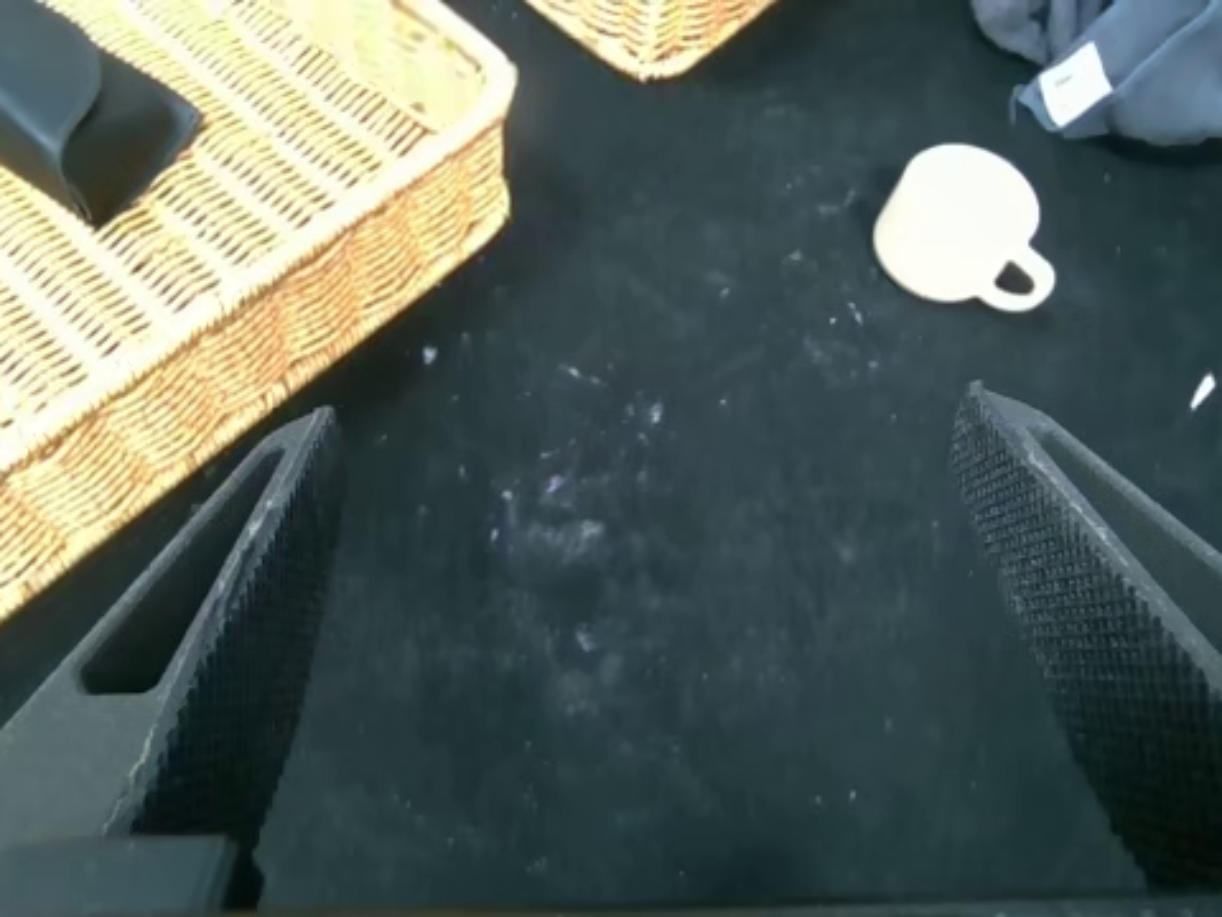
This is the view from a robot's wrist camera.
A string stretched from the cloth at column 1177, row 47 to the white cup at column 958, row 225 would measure 15.4 centimetres.
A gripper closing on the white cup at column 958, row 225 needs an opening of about 5.9 centimetres.
